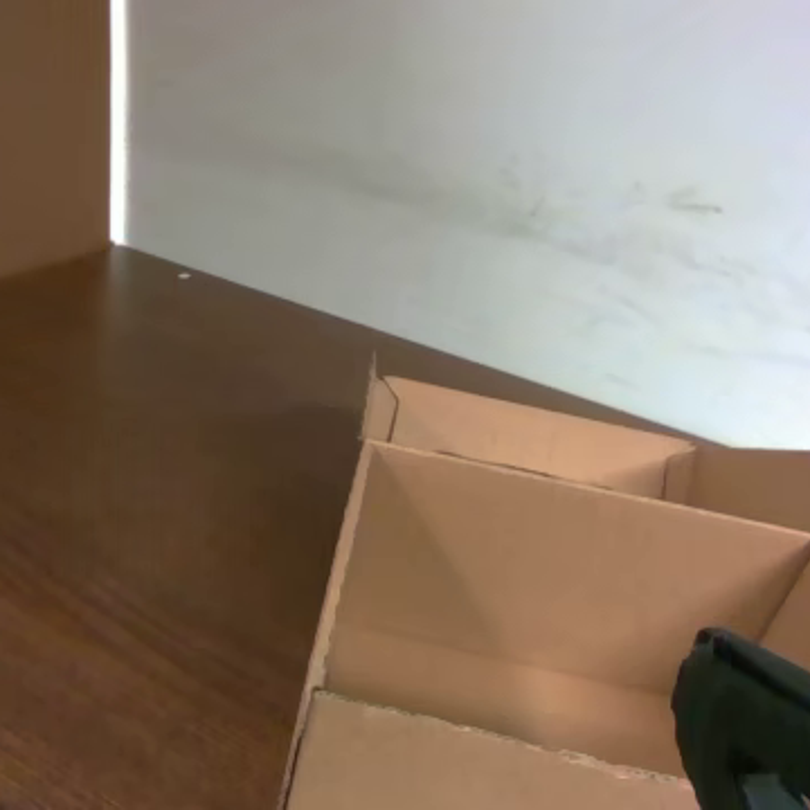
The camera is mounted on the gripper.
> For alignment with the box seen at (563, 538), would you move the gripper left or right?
Right
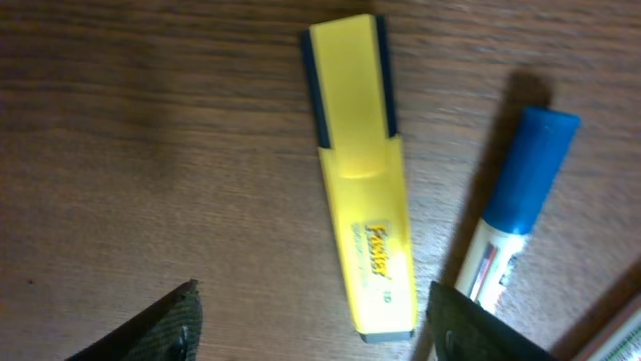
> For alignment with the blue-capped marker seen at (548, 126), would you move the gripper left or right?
Right
